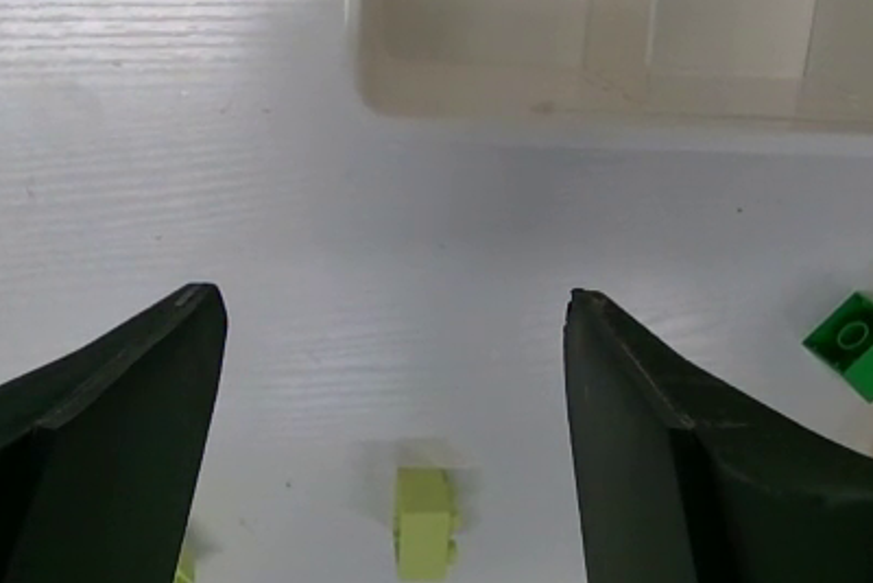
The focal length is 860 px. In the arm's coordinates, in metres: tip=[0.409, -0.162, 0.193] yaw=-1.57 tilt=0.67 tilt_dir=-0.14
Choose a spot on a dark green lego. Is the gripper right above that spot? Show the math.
Dark green lego: at (863, 339)
Going straight down, the gripper lands at: (347, 150)
Gap right in the image ≈ 0.202 m
Gap up in the image ≈ -0.074 m
Image right, in the arm's axes = (cos(yaw), sin(yaw)) = (cos(-1.57), sin(-1.57)) = (0.001, -1.000)
Image up, in the arm's axes = (-sin(yaw), cos(yaw)) = (1.000, 0.001)
Move = gap right × image right + gap up × image up = 0.202 × (0.001, -1.000) + (-0.074) × (1.000, 0.001) = (-0.074, -0.202) m
Target = tip + move = (0.409, -0.162) + (-0.074, -0.202) = (0.335, -0.364) m
Length of the move = √((-0.074)² + (-0.202)²) = 0.215 m
Lined up (within 0.02 m)? 0.215 ≥ 0.02, so no
